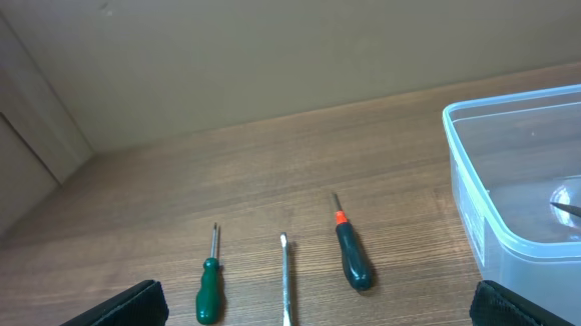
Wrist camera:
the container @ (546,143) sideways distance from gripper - right by 21.9cm
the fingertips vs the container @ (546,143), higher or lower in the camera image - lower
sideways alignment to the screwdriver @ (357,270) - right by 3.1cm
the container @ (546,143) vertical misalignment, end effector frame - down by 3.3cm
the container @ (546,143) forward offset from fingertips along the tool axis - 22.7cm
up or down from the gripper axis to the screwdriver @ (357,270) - down
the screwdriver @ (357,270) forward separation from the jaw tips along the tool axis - 14.4cm
